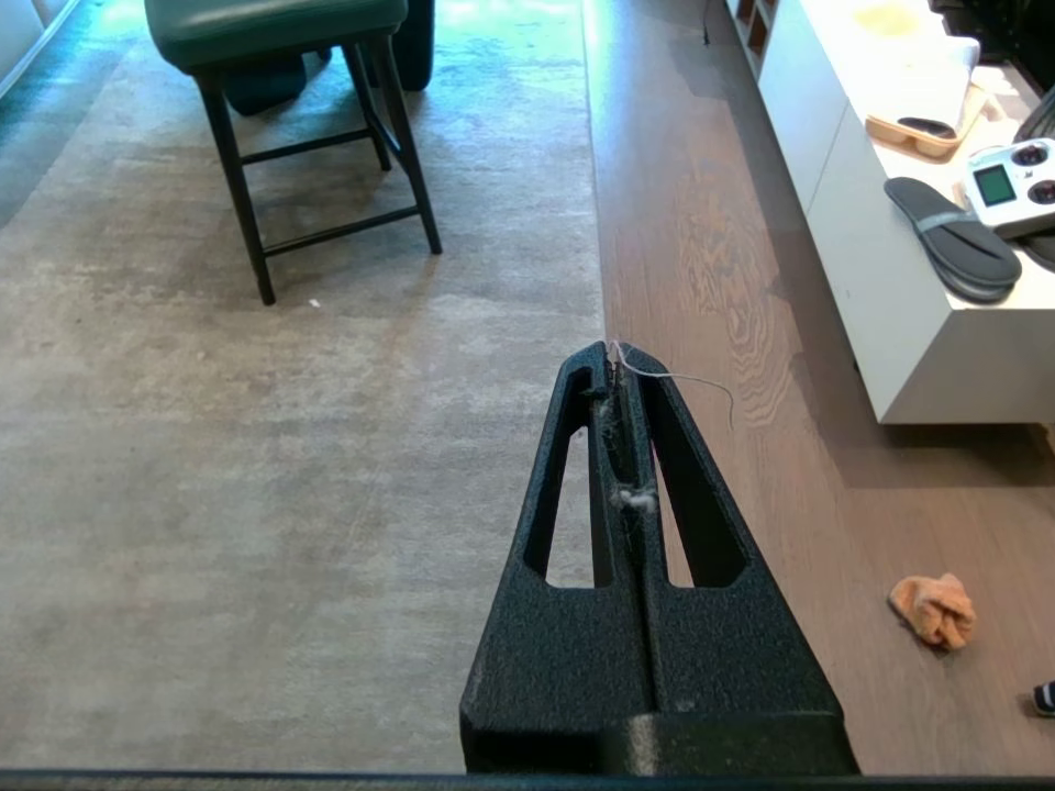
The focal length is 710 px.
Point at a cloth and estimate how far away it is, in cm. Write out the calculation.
Pixel: (933, 611)
Opposite edges: (911, 631), (963, 585)
Span in pixels = sqrt((963 - 911)^2 + (631 - 585)^2) = 69 px
Real span: about 11.0 cm
Depth = focal length * real span / span in pixels = 710 * 11.0 / 69 = 113.2 cm
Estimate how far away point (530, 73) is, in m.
2.22
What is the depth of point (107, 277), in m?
1.65
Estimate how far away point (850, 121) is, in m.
1.40
